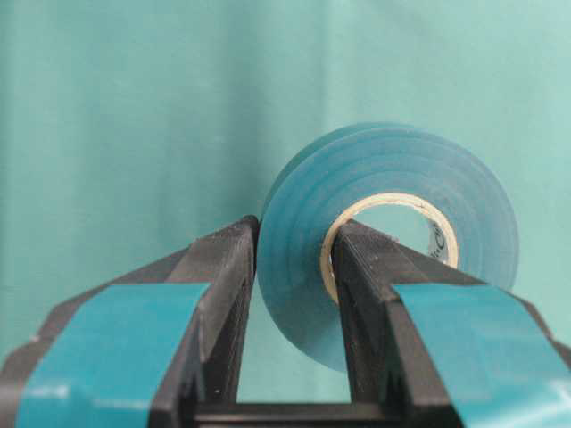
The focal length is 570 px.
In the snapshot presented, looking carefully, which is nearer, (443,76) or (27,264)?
(27,264)

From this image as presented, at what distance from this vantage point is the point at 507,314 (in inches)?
3.28

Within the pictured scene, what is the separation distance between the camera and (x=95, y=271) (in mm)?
221

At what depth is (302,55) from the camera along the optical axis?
23.7 centimetres

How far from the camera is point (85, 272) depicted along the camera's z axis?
221 millimetres

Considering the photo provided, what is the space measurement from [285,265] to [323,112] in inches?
4.24

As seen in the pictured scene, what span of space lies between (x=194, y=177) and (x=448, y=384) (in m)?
0.171

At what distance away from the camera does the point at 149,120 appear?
226mm

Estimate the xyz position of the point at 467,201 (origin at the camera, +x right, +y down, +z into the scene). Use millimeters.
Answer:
(48, -2, 142)

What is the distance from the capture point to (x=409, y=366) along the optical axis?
0.074m

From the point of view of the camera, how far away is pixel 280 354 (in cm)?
23.2

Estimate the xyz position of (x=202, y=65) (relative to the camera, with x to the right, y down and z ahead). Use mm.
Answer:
(-30, -59, 230)

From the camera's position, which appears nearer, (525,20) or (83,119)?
(83,119)

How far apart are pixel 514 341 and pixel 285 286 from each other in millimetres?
78

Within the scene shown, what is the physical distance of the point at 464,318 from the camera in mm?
83

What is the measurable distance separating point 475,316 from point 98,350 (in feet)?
0.177

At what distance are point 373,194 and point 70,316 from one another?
8.1 centimetres

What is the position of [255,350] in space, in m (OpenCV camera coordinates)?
(-0.008, 0.057, 0.230)

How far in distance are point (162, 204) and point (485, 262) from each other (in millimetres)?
129

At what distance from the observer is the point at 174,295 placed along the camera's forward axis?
9.4 cm

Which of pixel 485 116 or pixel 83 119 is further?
pixel 485 116
